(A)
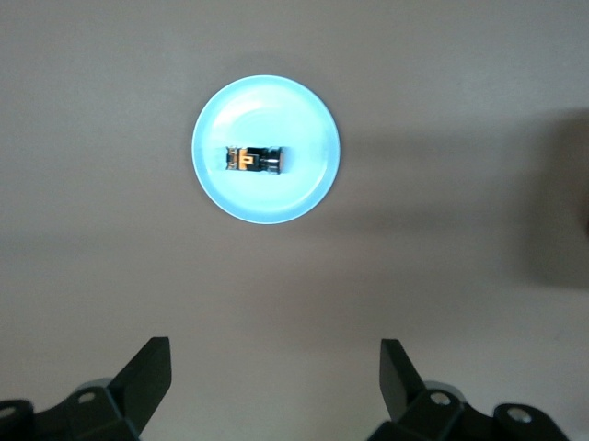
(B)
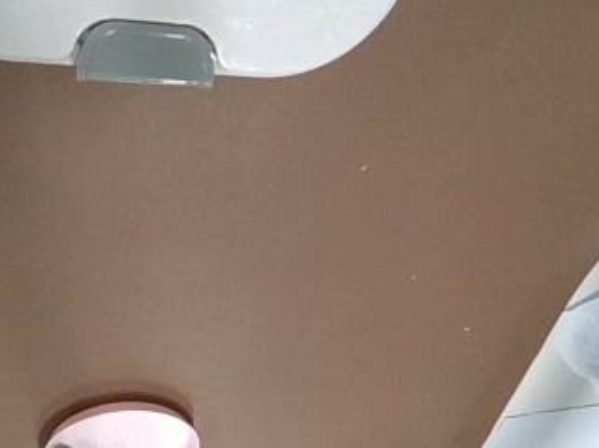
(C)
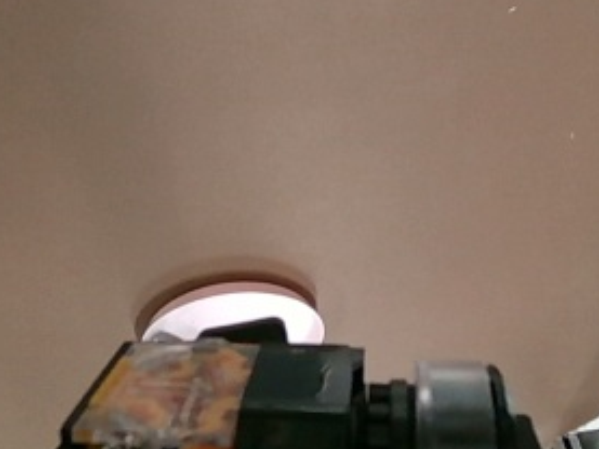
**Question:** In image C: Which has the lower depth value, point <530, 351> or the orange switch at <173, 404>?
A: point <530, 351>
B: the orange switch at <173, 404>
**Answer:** B

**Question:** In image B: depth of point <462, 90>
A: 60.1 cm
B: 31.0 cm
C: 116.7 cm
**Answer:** A

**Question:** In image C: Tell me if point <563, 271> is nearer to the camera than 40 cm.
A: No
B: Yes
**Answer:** A

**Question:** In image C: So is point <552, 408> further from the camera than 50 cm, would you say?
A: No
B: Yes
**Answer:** B

